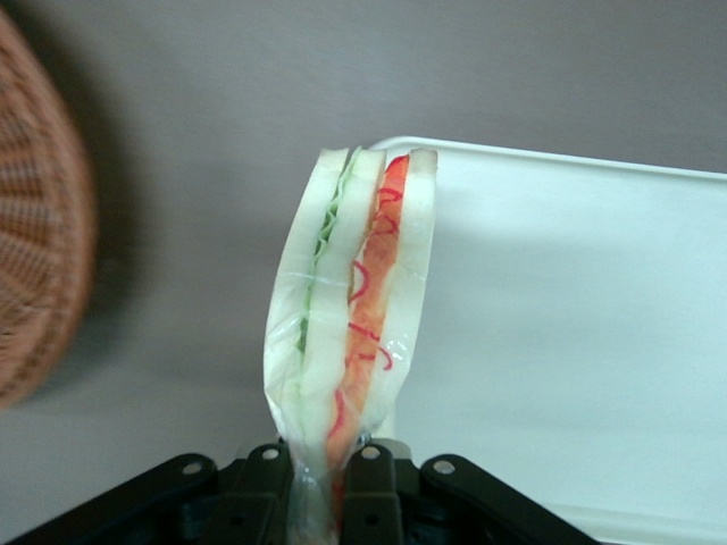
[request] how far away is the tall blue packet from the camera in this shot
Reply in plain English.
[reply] I can't find the tall blue packet in this picture.
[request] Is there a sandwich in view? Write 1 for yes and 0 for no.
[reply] 1
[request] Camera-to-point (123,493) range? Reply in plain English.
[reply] That's 3.9 inches.
